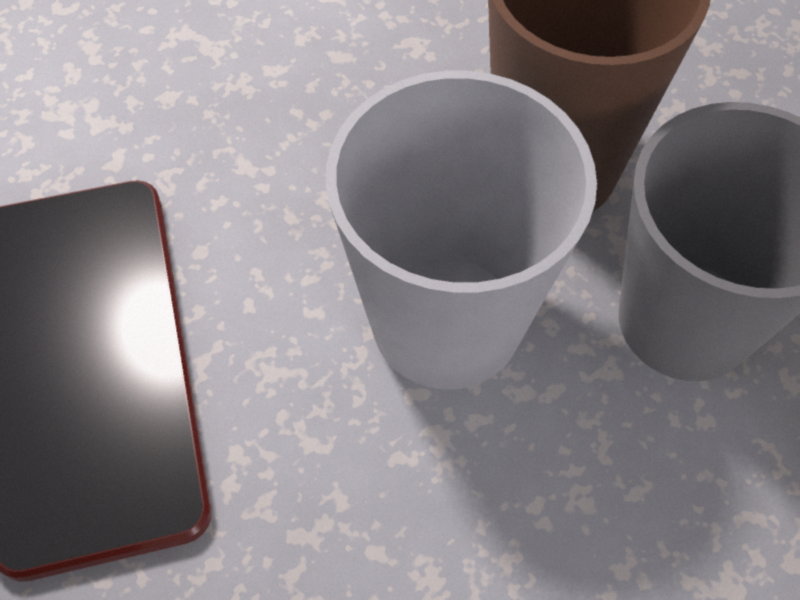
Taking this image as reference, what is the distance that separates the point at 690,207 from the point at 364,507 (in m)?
0.150

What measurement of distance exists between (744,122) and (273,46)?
0.202m

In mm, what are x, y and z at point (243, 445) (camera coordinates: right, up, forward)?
(-53, -49, 349)

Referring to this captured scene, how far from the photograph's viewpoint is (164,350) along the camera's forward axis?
35.6 centimetres

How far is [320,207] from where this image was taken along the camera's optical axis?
1.296ft

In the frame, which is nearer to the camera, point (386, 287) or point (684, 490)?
point (386, 287)

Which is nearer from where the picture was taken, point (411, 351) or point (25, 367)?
point (411, 351)

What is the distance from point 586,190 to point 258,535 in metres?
0.152

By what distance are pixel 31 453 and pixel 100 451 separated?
0.022 meters

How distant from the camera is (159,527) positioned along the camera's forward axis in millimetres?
326

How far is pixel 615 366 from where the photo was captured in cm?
36.3

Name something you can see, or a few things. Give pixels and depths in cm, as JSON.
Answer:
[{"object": "cup", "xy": [722, 227], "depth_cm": 36.0}]

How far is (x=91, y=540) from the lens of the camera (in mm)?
324

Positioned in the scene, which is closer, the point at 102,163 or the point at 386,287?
the point at 386,287

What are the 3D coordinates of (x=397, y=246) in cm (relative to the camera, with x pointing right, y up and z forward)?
(-0.1, 1.9, 36.3)

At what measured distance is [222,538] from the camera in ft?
1.093

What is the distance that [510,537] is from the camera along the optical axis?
33.4 cm

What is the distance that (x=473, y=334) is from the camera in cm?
30.7
